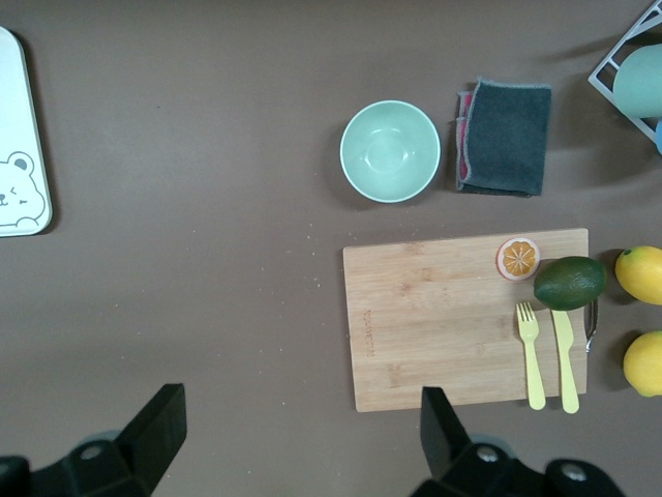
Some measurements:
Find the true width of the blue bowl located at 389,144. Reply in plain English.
The blue bowl located at 389,144 measures 0.119 meters across.
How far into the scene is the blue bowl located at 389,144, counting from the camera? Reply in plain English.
The blue bowl located at 389,144 has a depth from the camera of 0.510 meters.
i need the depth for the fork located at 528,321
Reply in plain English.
The camera depth at the fork located at 528,321 is 0.535 meters.
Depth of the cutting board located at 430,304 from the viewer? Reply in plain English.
The z-distance from the camera to the cutting board located at 430,304 is 0.543 meters.
